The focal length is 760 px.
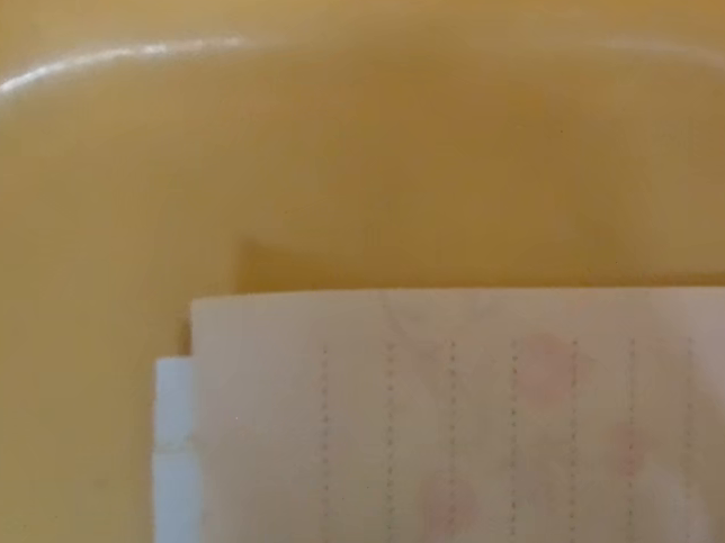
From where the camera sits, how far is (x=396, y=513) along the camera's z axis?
0.339 feet

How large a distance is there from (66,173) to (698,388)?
0.086 meters

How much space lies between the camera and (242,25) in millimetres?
101

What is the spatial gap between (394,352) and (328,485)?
18 millimetres

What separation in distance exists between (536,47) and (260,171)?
39 mm

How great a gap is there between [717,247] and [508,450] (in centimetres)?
3.9

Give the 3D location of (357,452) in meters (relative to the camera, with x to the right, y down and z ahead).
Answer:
(0.001, 0.022, 0.104)

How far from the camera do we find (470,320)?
100 millimetres

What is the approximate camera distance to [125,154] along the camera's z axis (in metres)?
0.108

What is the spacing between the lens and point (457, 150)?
0.100 meters

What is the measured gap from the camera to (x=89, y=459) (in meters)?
0.115

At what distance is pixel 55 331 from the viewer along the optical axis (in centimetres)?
11.3

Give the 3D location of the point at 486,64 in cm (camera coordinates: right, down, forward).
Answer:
(1.7, -2.5, 9.8)

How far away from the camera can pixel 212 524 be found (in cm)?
10.8

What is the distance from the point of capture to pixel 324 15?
0.098 m

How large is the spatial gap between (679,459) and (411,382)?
0.037m

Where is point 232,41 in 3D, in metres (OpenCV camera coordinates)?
(-0.015, -0.027, 0.102)

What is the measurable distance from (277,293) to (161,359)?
1.7 centimetres
